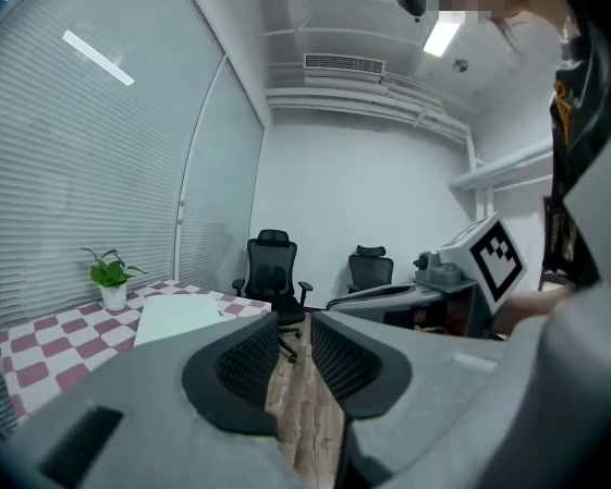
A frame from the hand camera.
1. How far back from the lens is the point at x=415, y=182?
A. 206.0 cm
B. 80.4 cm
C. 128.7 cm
A. 206.0 cm
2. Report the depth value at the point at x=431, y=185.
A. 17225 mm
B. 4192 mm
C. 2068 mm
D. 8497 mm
C. 2068 mm
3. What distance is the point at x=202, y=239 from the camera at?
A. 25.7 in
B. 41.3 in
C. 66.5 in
B. 41.3 in
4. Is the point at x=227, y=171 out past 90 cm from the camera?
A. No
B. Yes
B. Yes
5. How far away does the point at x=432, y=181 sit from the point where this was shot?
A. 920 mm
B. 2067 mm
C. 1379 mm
B. 2067 mm
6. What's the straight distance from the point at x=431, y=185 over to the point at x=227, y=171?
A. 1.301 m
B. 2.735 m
B. 2.735 m
